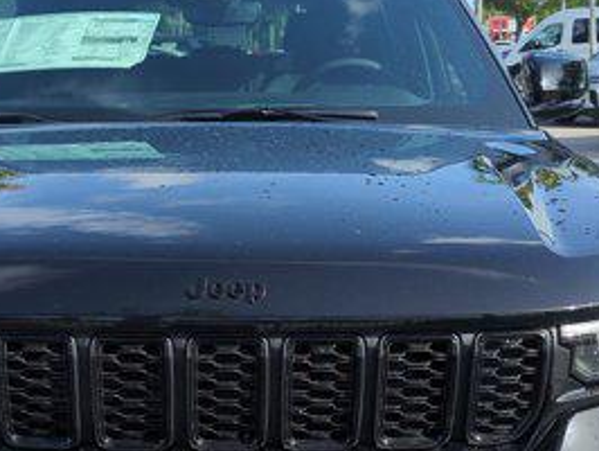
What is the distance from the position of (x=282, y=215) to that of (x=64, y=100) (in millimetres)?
1264

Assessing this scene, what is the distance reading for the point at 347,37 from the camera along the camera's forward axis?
3.53m

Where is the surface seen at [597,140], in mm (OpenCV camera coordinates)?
(4935, -1392, 20454)

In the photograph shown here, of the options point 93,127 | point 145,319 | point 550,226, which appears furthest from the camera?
point 93,127

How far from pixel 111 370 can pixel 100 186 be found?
54 centimetres

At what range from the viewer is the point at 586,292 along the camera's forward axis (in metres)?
2.04

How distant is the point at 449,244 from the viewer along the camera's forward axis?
206 centimetres

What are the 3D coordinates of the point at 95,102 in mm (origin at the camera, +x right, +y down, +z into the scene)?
(-544, -327, 3190)

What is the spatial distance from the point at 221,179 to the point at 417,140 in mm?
680

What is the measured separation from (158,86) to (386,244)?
1390 mm

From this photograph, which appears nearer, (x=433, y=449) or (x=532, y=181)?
(x=433, y=449)

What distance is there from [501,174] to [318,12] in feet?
3.99

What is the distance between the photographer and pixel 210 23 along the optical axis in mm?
3488

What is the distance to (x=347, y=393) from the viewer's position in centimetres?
193

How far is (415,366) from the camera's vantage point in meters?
1.95

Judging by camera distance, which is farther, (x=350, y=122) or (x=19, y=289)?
(x=350, y=122)

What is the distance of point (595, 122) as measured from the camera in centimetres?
2450

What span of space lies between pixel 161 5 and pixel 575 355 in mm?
1957

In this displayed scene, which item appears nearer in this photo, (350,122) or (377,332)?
(377,332)

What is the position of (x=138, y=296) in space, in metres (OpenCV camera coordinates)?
(-0.26, 0.11, 1.91)

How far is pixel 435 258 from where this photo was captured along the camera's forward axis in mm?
2016

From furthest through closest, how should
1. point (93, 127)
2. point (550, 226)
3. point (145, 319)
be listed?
point (93, 127), point (550, 226), point (145, 319)

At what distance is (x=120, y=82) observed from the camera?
327 cm
